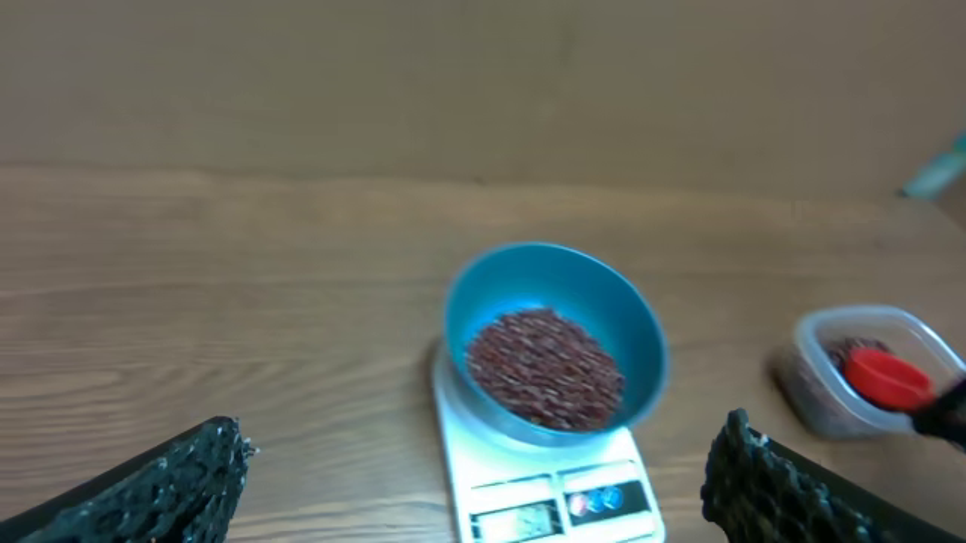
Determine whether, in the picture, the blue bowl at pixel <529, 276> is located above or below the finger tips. In the picture, the blue bowl at pixel <529, 276> is above the finger tips.
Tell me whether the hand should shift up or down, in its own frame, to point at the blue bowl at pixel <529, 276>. In the gripper's own frame, pointing straight at the blue bowl at pixel <529, 276> requires the gripper to move down.
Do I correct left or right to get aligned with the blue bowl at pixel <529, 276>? Right, I think.
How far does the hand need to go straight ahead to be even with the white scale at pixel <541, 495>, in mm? 182 mm from the fingertips.
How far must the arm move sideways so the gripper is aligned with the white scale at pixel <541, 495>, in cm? That's 4.2 cm right.
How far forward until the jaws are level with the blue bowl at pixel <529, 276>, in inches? The blue bowl at pixel <529, 276> is 12.4 in ahead.
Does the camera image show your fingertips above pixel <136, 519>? Yes.
